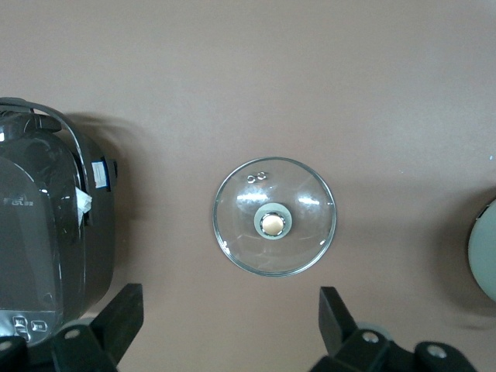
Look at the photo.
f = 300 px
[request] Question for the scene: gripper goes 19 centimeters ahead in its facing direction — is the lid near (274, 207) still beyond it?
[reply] Yes
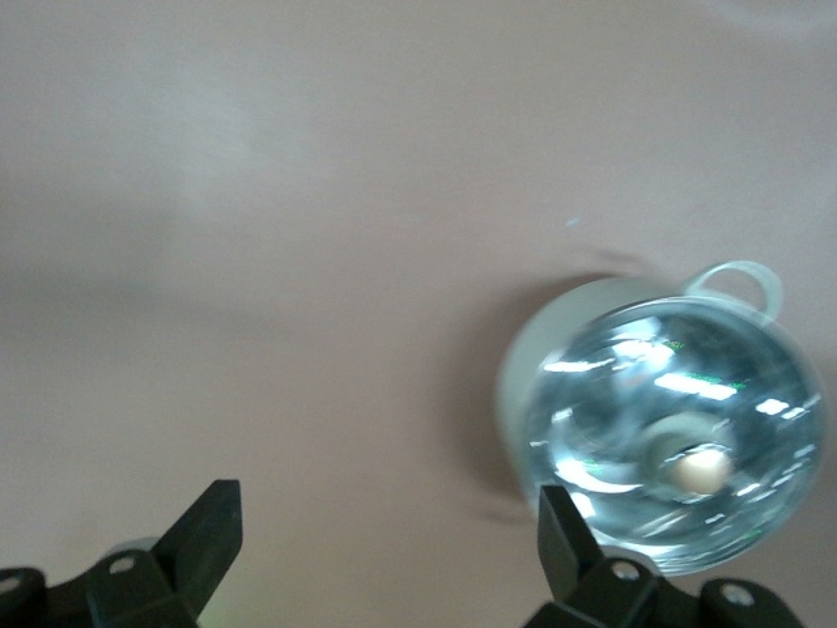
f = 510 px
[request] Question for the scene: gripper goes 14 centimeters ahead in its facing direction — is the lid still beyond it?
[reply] Yes
